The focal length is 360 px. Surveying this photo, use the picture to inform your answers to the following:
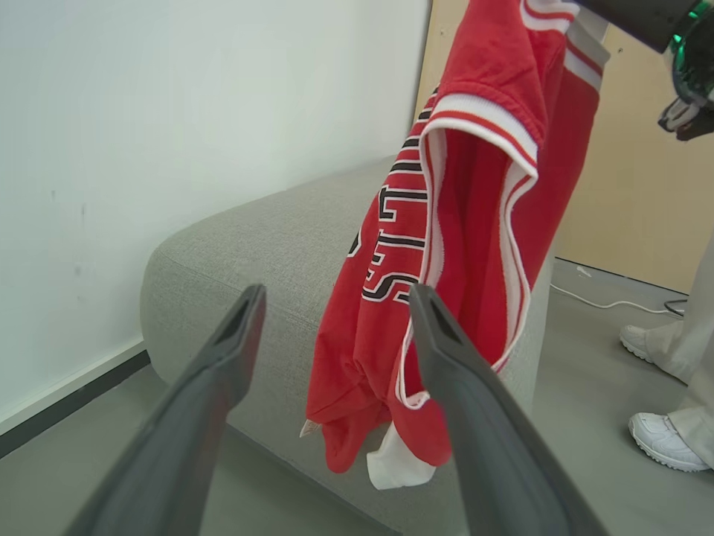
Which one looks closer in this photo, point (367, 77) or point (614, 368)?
point (614, 368)

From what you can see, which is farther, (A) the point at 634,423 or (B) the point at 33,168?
(A) the point at 634,423

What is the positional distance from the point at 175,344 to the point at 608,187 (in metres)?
1.482

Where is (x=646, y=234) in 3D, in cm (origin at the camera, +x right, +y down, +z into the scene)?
(104.3, -11.9, 133.4)

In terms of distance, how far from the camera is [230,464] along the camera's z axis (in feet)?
1.829

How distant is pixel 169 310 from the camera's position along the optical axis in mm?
495

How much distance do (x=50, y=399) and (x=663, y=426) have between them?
112.1cm

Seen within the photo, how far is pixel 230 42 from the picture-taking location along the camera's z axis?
68.3 centimetres

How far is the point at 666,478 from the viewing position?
2.160 feet

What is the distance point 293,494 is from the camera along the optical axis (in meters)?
0.531

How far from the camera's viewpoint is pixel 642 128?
1231mm

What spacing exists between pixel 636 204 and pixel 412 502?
1.394 metres

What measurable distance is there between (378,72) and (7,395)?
125.7 centimetres

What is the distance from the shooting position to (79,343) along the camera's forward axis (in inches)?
23.19

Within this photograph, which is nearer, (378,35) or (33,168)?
(33,168)

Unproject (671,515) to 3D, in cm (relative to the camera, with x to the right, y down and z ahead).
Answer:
(54.0, 42.2, 59.2)

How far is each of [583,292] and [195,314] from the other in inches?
51.20

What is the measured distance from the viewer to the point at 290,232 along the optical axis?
1.797ft

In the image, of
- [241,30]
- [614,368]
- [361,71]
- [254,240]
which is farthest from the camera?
[361,71]

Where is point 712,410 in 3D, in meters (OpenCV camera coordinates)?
(0.643, 0.256, 0.642)

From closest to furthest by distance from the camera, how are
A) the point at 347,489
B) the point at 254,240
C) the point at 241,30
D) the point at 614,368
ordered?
the point at 347,489
the point at 254,240
the point at 241,30
the point at 614,368

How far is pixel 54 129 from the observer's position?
18.63 inches

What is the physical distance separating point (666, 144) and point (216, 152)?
4.590ft
